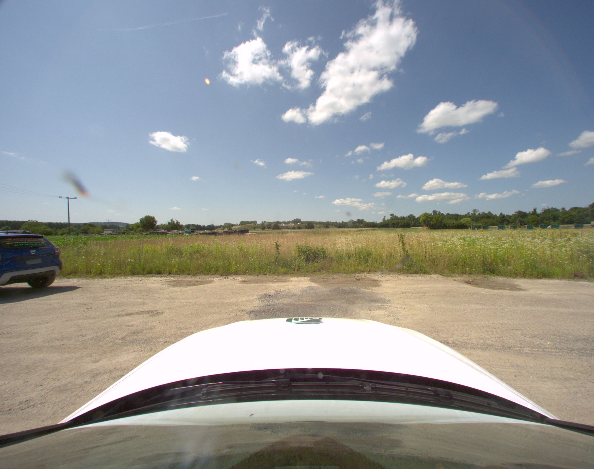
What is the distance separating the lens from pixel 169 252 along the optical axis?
11.2 metres

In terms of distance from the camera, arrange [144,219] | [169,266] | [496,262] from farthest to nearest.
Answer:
[144,219], [169,266], [496,262]

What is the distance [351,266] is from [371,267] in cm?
69

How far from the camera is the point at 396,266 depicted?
7.92 metres

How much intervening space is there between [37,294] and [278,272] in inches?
255

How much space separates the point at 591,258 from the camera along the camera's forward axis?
737cm

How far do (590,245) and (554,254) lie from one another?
178 cm

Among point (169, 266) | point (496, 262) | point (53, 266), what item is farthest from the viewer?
point (169, 266)

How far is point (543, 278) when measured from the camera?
6.77m

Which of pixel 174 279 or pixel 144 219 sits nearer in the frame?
pixel 174 279

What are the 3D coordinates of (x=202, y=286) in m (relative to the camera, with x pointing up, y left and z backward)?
(-1.52, 2.84, -6.39)

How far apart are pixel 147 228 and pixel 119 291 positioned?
292 ft

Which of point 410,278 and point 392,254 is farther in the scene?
point 392,254

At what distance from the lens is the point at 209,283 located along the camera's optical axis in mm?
6831

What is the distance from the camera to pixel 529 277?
683 centimetres

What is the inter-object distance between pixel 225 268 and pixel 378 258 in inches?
231

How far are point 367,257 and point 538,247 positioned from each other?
6.02 metres

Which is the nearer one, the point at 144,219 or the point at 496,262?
the point at 496,262

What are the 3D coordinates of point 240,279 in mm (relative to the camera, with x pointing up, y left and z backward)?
(-1529, 2022, -7400)

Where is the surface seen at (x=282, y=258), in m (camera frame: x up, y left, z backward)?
(-1.05, 0.79, -9.35)

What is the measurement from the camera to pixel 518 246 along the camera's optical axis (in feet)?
30.0

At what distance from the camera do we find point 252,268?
860 centimetres

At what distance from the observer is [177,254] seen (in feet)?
31.7
